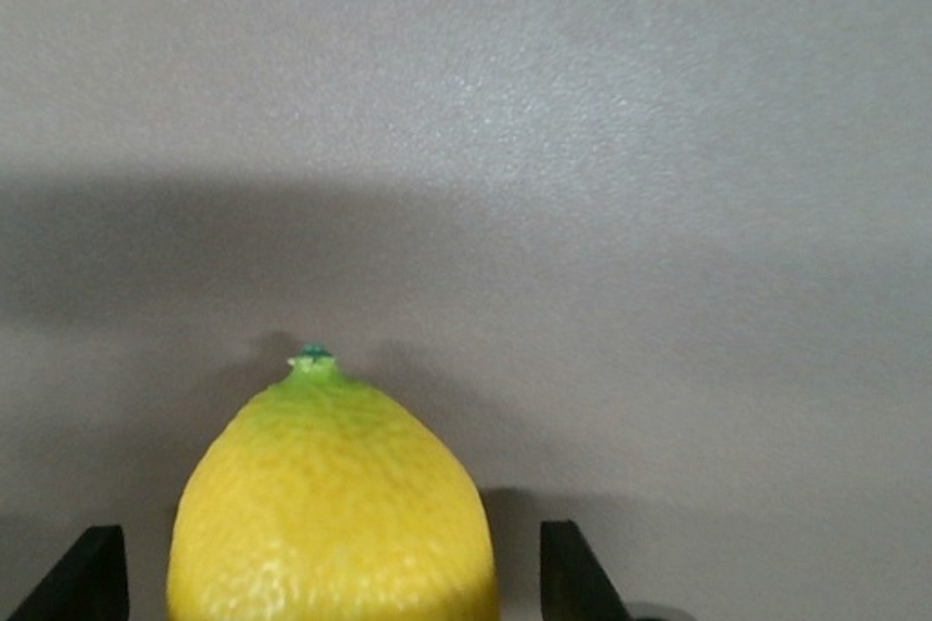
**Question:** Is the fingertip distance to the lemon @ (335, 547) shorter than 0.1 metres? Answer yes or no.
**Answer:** yes

